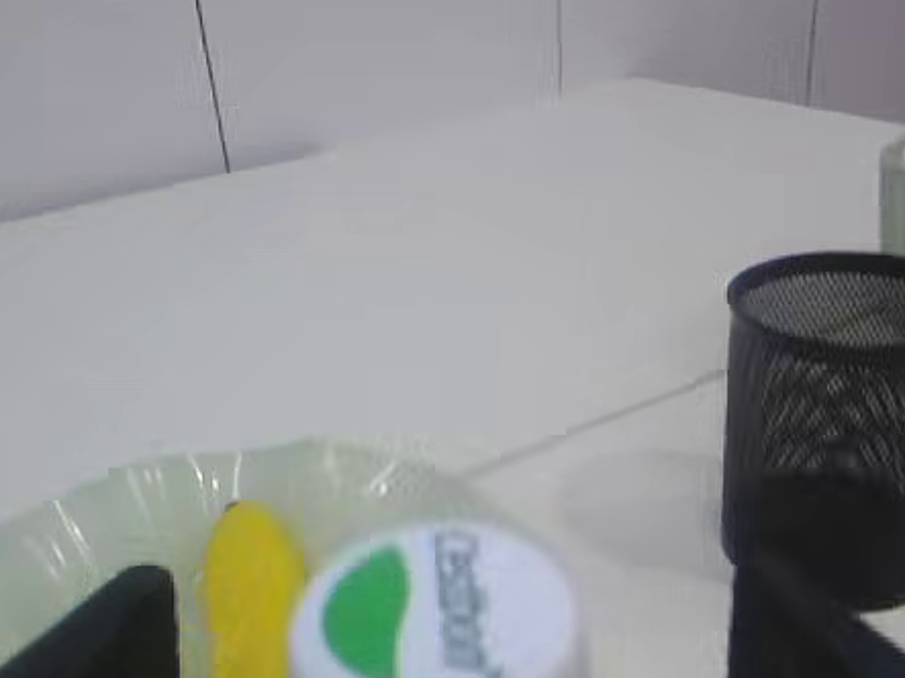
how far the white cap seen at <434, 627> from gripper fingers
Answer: 1.9 cm.
